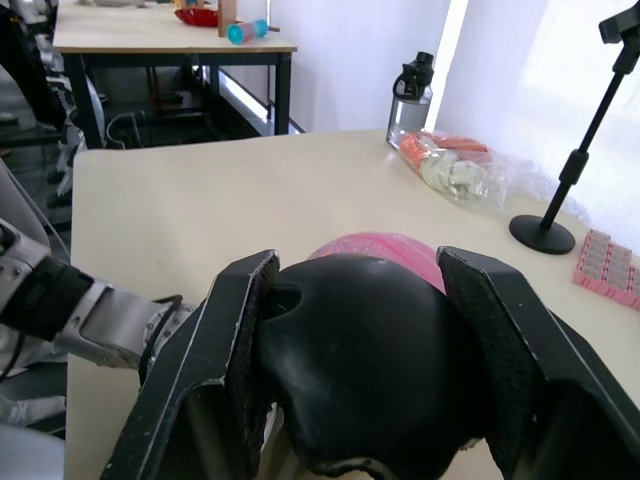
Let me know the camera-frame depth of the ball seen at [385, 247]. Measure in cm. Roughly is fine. ~30 centimetres
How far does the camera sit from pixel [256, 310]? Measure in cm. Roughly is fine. ~8 centimetres
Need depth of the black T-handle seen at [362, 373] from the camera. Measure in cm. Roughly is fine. ~6 centimetres
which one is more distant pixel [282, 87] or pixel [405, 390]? pixel [282, 87]
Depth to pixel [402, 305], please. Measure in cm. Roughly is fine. ~7 centimetres
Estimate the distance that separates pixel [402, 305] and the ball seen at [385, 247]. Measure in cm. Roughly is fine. ~23 centimetres
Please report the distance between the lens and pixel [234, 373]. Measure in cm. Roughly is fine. ~6 centimetres
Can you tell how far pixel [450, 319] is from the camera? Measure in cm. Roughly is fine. ~8 centimetres
